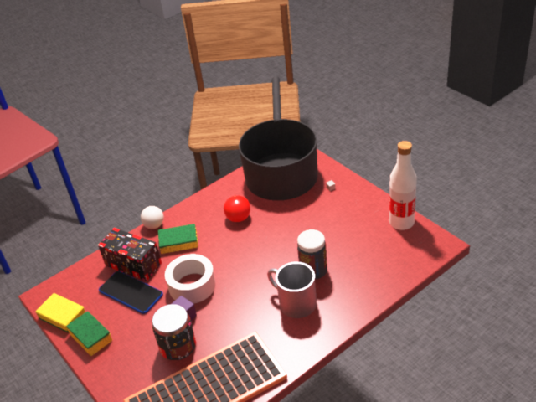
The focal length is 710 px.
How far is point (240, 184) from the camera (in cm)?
187.0
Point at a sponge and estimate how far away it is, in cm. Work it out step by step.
Pixel: (59, 311)
Edge pixels: (53, 325), (66, 299)
Size in the image = sqrt((66 - 53)^2 + (325 - 299)^2) = 29 px
Real size ≈ 6.4 cm
Depth = focal length * real size / size in the image = 710 * 6.4 / 29 = 156.7 cm
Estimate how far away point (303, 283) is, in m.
1.558
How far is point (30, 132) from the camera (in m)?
2.903
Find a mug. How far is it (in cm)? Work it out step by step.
Pixel: (295, 280)
Edge pixels: (287, 263), (302, 317)
Size in the image = sqrt((302 - 287)^2 + (317 - 263)^2) = 56 px
Real size ≈ 11.8 cm
Depth = focal length * real size / size in the image = 710 * 11.8 / 56 = 149.6 cm
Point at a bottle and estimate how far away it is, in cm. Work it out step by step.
Pixel: (403, 189)
Edge pixels: (390, 184), (416, 185)
Size in the image = sqrt((416 - 390)^2 + (185 - 184)^2) = 26 px
Real size ≈ 5.6 cm
Depth = focal length * real size / size in the image = 710 * 5.6 / 26 = 152.9 cm
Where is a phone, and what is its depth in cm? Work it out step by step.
Pixel: (131, 292)
Edge pixels: (124, 304), (137, 279)
Size in the image = sqrt((137 - 124)^2 + (304 - 279)^2) = 28 px
Real size ≈ 6.8 cm
Depth = focal length * real size / size in the image = 710 * 6.8 / 28 = 172.4 cm
